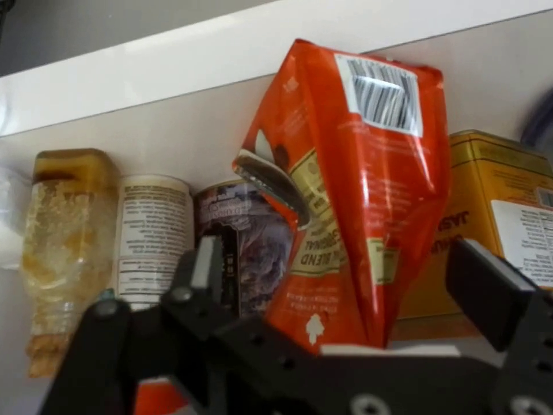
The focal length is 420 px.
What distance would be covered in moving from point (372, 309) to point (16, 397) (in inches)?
11.50

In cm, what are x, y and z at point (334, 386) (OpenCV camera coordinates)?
(1.0, 3.2, 7.7)

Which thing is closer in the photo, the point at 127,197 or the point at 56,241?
the point at 56,241

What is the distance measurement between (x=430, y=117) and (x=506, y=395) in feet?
0.399

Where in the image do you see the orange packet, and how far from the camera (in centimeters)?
(373,191), 15.6 centimeters

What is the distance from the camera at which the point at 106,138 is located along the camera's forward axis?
8.90 inches

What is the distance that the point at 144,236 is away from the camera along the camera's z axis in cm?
25.2

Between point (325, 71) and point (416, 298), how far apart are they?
0.134 meters

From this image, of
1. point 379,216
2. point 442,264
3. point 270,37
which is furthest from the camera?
point 442,264

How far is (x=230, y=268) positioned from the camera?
0.272 metres

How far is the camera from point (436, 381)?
0.297 feet

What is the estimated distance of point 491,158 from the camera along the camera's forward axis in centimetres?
24.3

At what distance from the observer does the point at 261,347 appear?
8.9cm

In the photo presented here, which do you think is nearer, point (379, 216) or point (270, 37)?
point (379, 216)

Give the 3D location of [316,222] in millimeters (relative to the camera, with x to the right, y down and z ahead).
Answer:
(16, 6, 173)

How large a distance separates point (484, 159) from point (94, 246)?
0.725ft

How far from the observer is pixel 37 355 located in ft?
0.670

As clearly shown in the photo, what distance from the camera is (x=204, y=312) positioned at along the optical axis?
10.9 cm
